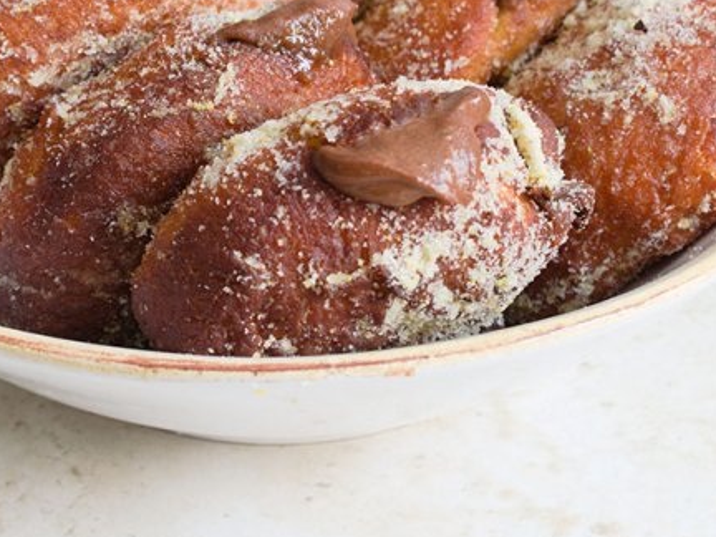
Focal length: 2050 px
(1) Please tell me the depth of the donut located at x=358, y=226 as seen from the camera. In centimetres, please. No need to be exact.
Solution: Measured from the camera, the donut located at x=358, y=226 is 41 centimetres away.
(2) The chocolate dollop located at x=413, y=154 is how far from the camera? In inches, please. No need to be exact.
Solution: The camera is separated from the chocolate dollop located at x=413, y=154 by 16 inches.
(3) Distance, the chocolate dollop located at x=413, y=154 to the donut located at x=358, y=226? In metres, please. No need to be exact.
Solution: The vector from the chocolate dollop located at x=413, y=154 to the donut located at x=358, y=226 has a length of 0.02 metres.
